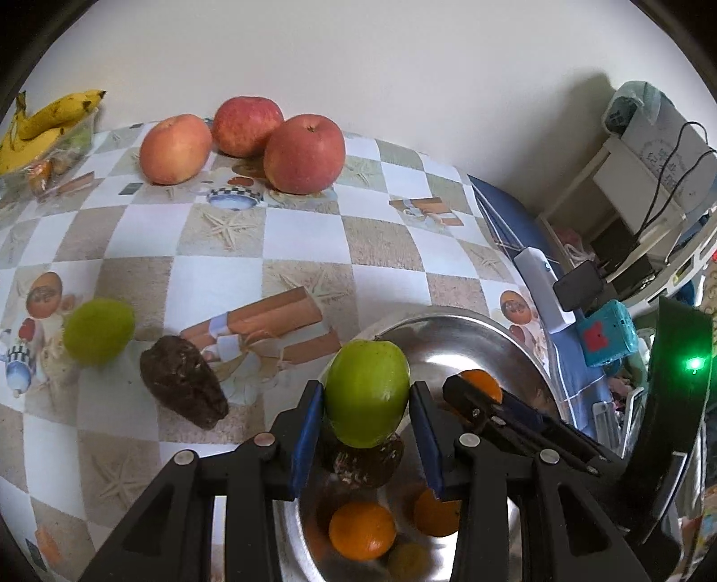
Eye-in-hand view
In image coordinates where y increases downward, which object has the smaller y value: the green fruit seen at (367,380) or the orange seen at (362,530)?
The green fruit.
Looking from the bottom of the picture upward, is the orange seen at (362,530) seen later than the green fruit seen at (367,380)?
No.
